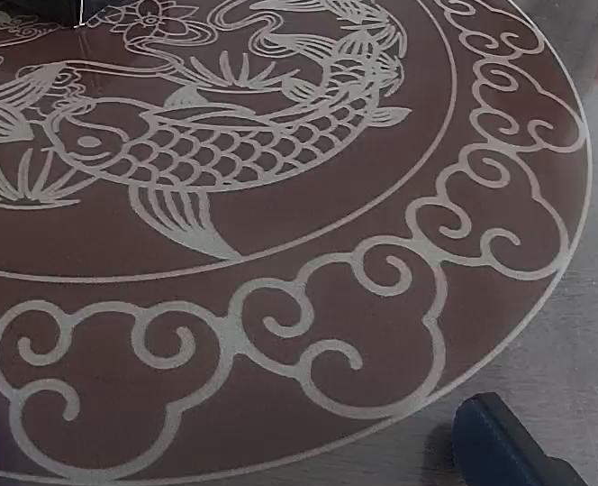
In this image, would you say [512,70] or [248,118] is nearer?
[248,118]

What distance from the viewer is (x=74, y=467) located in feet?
0.335

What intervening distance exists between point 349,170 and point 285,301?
0.047 metres

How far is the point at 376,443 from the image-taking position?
0.114m

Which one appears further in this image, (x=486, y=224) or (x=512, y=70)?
(x=512, y=70)

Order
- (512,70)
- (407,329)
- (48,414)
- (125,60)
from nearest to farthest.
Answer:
(48,414)
(407,329)
(125,60)
(512,70)

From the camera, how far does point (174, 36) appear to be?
0.620 ft

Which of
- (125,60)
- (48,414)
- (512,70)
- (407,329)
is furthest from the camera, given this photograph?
(512,70)

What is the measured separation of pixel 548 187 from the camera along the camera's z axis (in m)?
0.166

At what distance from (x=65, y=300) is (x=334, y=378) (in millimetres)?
66

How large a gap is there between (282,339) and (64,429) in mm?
53

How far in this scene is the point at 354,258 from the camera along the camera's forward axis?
0.141 metres

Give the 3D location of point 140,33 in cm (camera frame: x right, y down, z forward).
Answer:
(-5.7, -7.8, 18.9)

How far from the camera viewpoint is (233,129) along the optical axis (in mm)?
163

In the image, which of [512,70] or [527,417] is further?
[512,70]

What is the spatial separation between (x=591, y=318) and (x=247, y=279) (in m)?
0.096

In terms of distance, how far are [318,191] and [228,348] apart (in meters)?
0.053

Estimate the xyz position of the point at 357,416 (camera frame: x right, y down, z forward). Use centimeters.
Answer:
(1.4, 3.8, 11.8)

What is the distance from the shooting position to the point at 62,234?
0.441 feet

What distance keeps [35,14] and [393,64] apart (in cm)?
13.7

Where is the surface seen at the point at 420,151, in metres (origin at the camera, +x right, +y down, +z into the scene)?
(0.038, -0.028, 0.167)

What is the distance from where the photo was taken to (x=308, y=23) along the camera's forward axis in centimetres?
20.2

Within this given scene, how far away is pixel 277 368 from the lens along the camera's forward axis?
0.122 metres
